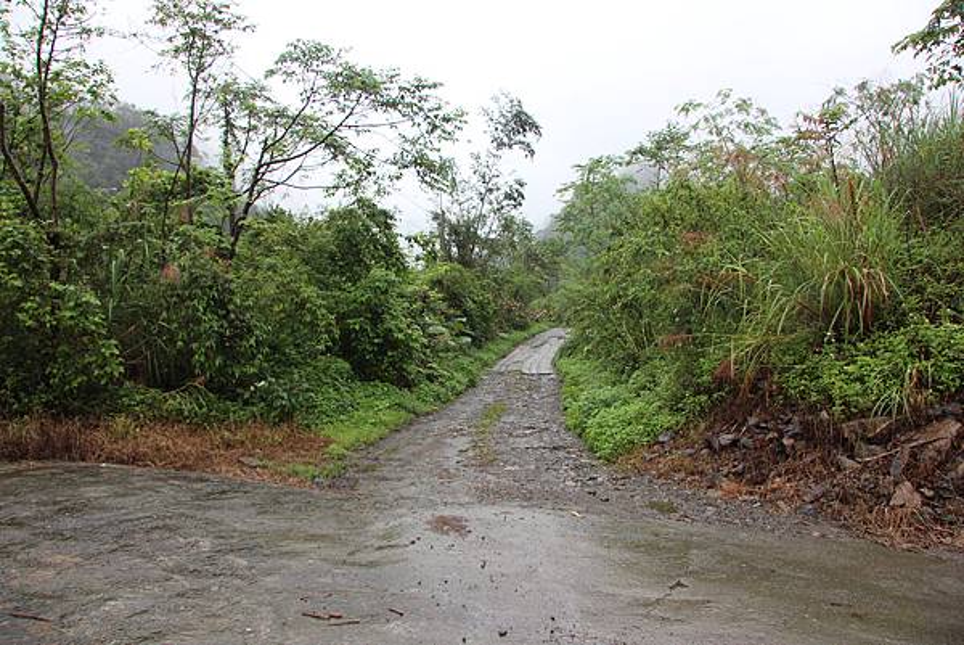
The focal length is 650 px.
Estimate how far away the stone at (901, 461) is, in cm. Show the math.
Opposite edges: (904, 446), (897, 480)
Real span ≈ 27.6 cm
Span in the image = √((904 - 897)² + (480 - 446)²) = 35 px
Depth = focal length · real span / span in the image = 650 · 27.6 / 35 = 512.6 cm
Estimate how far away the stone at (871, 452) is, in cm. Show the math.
Opposite edges: (854, 445), (884, 451)
Real span ≈ 26.0 cm
Span in the image = √((884 - 854)² + (451 - 445)²) = 31 px
Depth = focal length · real span / span in the image = 650 · 26.0 / 31 = 545.2 cm
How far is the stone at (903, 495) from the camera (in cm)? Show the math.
Opposite edges: (889, 500), (922, 500)
Real span ≈ 25.6 cm
Span in the image = 922 - 889 = 33 px
Depth = focal length · real span / span in the image = 650 · 25.6 / 33 = 504.2 cm
